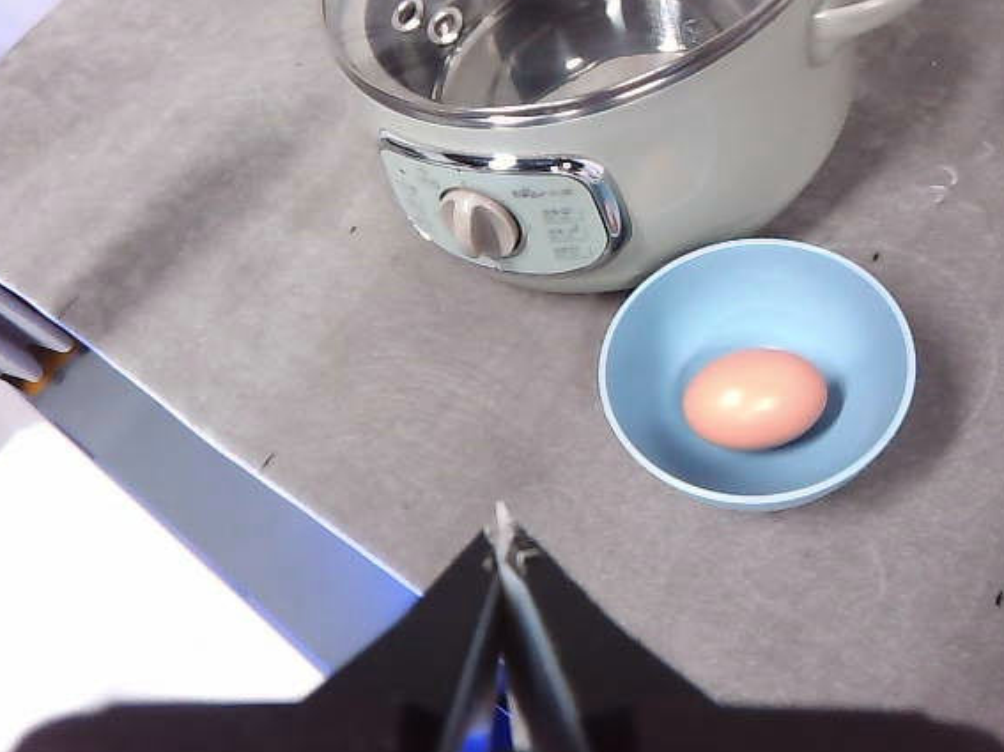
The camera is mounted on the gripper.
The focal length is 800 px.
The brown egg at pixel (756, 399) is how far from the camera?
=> around 0.332 meters
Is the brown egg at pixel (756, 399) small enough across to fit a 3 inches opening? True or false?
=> true
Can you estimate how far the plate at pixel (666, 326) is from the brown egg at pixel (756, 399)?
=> around 0.057 meters
